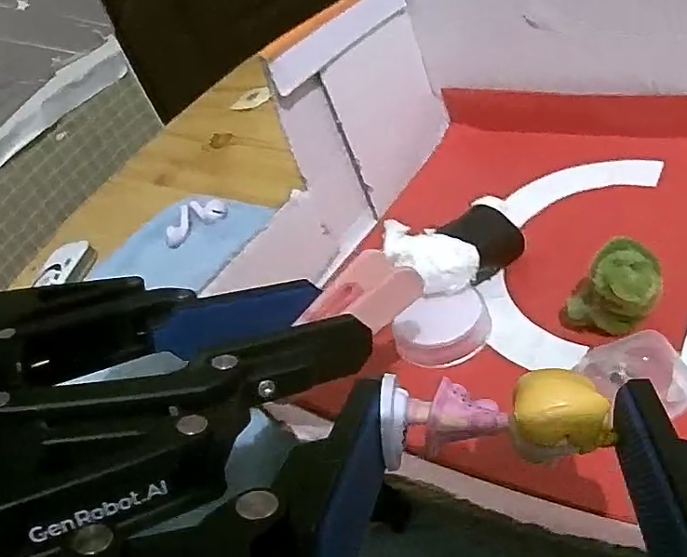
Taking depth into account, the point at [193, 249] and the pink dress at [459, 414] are 30.3 centimeters apart.
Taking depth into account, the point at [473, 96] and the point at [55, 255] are 37.7 centimeters apart.
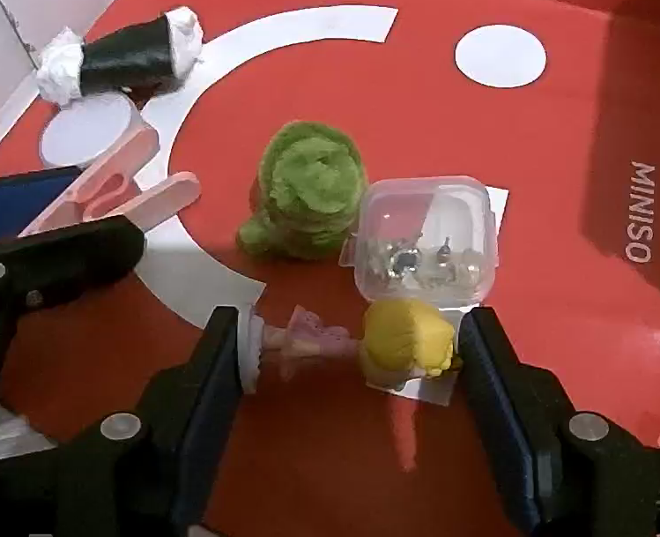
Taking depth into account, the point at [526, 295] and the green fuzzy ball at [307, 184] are 6.2 centimeters apart.
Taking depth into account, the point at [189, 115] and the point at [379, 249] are 9.3 centimeters apart.
